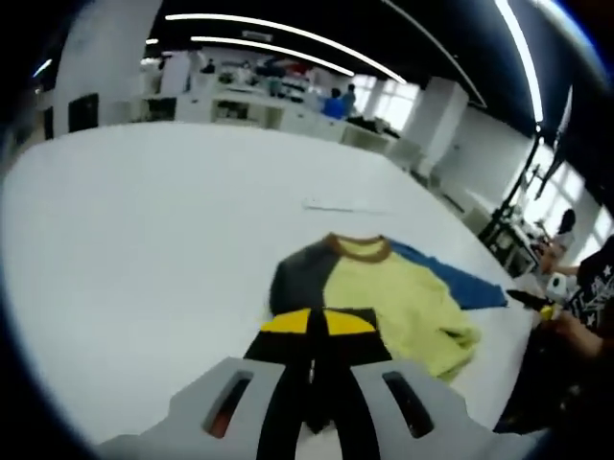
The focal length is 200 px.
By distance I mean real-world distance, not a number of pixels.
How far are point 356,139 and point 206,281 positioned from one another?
259.6cm

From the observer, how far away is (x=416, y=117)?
3621 mm

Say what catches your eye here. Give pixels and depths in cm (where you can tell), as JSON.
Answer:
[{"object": "white table", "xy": [143, 240], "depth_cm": 21.4}, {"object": "thin pale strip", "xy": [341, 205], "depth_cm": 46.5}, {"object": "dark grey sleeve", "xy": [293, 279], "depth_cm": 24.4}, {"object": "garment", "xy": [379, 292], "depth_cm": 27.7}, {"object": "dark stand", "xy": [494, 223]}, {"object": "person", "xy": [585, 315]}]

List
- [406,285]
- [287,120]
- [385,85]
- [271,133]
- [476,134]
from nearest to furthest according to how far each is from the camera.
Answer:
[406,285], [271,133], [287,120], [476,134], [385,85]

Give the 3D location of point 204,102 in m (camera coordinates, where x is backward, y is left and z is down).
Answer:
(-1.508, 1.074, -1.197)

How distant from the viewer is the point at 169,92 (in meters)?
1.300

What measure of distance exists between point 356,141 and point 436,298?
2506 millimetres

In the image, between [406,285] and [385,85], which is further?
[385,85]

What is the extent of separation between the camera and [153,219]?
248 mm

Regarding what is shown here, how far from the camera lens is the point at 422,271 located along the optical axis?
0.342 metres

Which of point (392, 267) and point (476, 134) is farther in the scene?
point (476, 134)

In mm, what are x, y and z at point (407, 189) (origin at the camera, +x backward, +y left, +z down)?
(-772, -380, -147)

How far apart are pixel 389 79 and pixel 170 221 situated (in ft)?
20.418

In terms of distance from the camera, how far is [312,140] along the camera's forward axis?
90.6 cm

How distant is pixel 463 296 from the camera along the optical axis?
327mm

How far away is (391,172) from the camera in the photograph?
90.2 centimetres

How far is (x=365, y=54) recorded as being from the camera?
374.7 cm

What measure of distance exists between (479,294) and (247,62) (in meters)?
6.452
